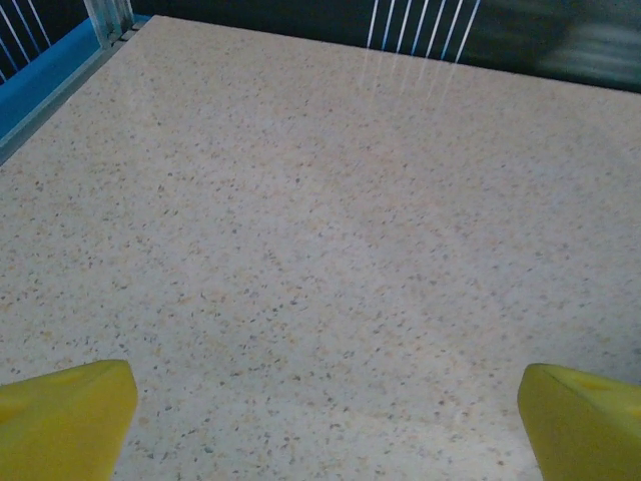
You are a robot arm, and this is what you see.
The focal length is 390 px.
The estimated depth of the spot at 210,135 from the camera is 0.34 m.
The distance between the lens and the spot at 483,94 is 0.43 m.
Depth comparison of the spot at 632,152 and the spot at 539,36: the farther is the spot at 539,36.
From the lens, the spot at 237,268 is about 0.26 m away.
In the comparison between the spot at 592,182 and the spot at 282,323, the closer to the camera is the spot at 282,323.
